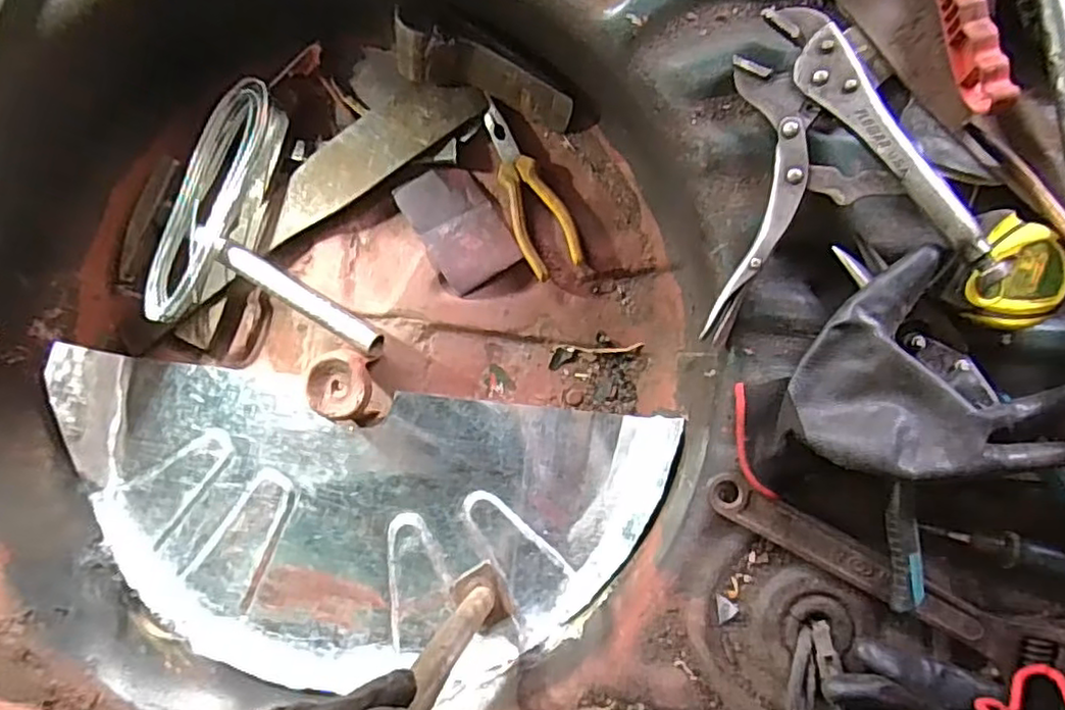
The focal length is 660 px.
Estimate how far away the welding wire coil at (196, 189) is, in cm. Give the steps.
Edges: (255, 78), (164, 324)
Physical size parallel to the image plane ≈ 22.9 cm
Apparent size = √((255 - 164)² + (324 - 78)²) = 262 px
Depth = focal length × physical size / apparent size = 660 × 22.9 / 262 = 57.7 cm
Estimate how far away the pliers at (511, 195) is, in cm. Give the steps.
Edges: (491, 98), (575, 268)
Physical size parallel to the image plane ≈ 16.4 cm
Apparent size = √((575 - 491)² + (268 - 98)²) = 190 px
Depth = focal length × physical size / apparent size = 660 × 16.4 / 190 = 57.0 cm
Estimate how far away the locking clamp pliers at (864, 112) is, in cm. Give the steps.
Edges: (820, 11), (701, 338)
Physical size parallel to the image plane ≈ 21.3 cm
Apparent size = √((820 - 701)² + (338 - 11)²) = 348 px
Depth = focal length × physical size / apparent size = 660 × 21.3 / 348 = 40.4 cm
